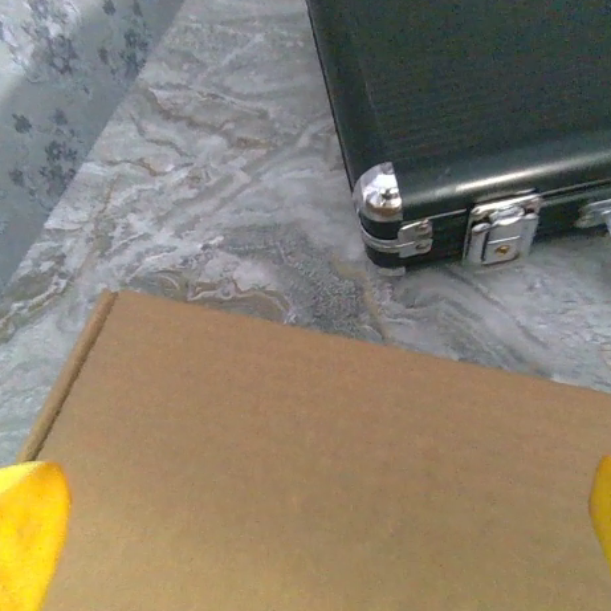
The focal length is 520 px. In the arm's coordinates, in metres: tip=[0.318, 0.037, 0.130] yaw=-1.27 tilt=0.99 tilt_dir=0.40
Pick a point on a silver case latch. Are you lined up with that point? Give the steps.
Silver case latch: at (502, 229)
Spot straight below the gripper: (359, 529)
Gap right in the picture ≈ 0.057 m
Gap up in the picture ≈ 0.103 m
Picture right, in the arm's axes = (cos(yaw), sin(yaw)) = (cos(-1.27), sin(-1.27)) = (0.296, -0.955)
Picture up, in the arm's axes = (-sin(yaw), cos(yaw)) = (0.955, 0.296)
Move = gap right * picture right + gap up * picture up = 0.057 * (0.296, -0.955) + 0.103 * (0.955, 0.296) = (0.115, -0.024) m
Goal = tip + move = (0.318, 0.037) + (0.115, -0.024) = (0.433, 0.013) m
Length of the move = sqrt(0.115^2 + (-0.024)^2) = 0.117 m
Lined up (within 0.02 m)? 0.117 >= 0.02, so no
